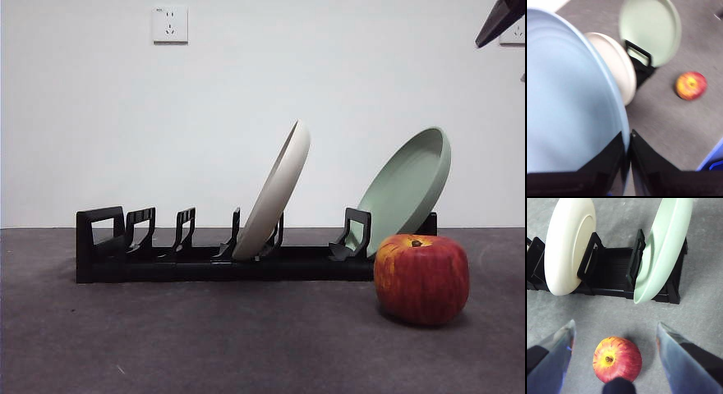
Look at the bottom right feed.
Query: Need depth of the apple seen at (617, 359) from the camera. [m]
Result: approximately 0.271 meters
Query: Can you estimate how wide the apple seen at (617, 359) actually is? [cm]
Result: approximately 7.2 centimeters
